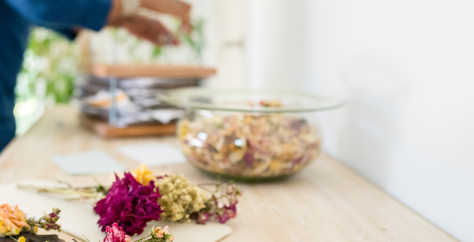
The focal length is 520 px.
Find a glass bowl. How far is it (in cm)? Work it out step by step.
Location: (248, 130)
Edge pixels: (177, 127), (319, 135)
Size in pixels = √((319 − 177)² + (135 − 127)²) = 142 px
Physical size ≈ 21.3 cm
Distance = focal length × physical size ÷ size in pixels = 520 × 21.3 ÷ 142 = 78.0 cm
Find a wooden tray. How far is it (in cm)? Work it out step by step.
Location: (146, 70)
Edge pixels: (79, 67), (215, 73)
Size in pixels = √((215 − 79)² + (73 − 67)²) = 136 px
Physical size ≈ 29.5 cm
Distance = focal length × physical size ÷ size in pixels = 520 × 29.5 ÷ 136 = 112.8 cm
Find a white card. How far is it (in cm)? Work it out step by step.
Location: (87, 163)
Edge pixels: (52, 161), (126, 167)
Size in pixels = √((126 − 52)² + (167 − 161)²) = 74 px
Physical size ≈ 12.6 cm
Distance = focal length × physical size ÷ size in pixels = 520 × 12.6 ÷ 74 = 88.5 cm
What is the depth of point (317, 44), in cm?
99.8
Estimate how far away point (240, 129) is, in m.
0.77
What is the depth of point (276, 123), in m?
0.78
